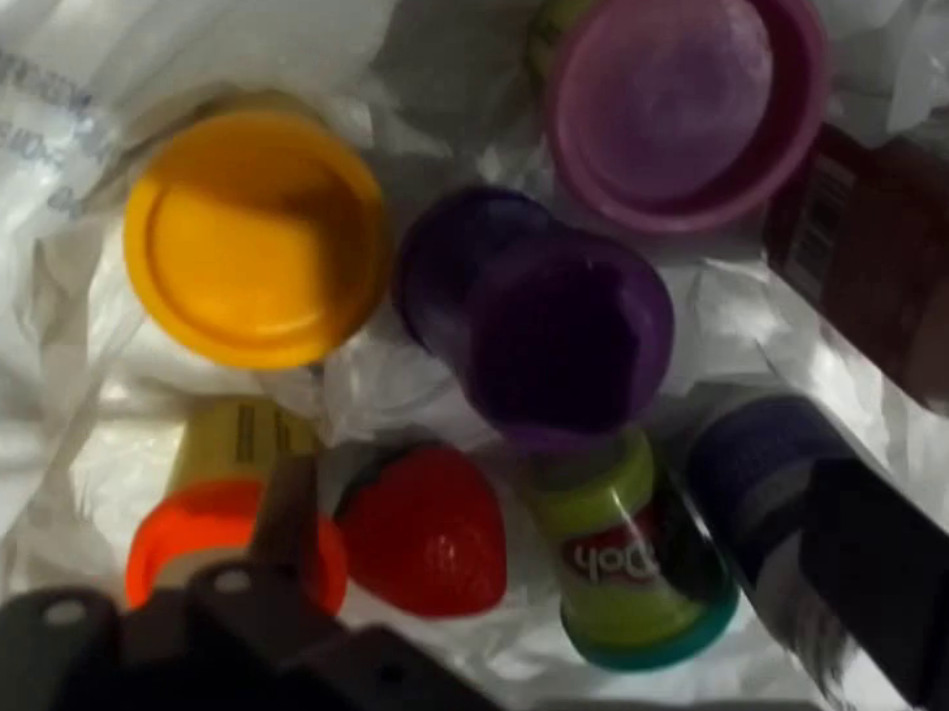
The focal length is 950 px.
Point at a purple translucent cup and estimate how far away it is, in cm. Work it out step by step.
Pixel: (685, 57)
Opposite edges: (545, 112), (828, 77)
Span in the image = √((828 - 545)² + (112 - 77)²) = 285 px
Physical span ≈ 5.1 cm
Distance from the camera = focal length × physical span / span in the image = 950 × 5.1 / 285 = 17.0 cm
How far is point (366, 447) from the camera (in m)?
0.259
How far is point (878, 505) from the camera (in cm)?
13.9
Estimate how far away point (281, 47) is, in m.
0.197
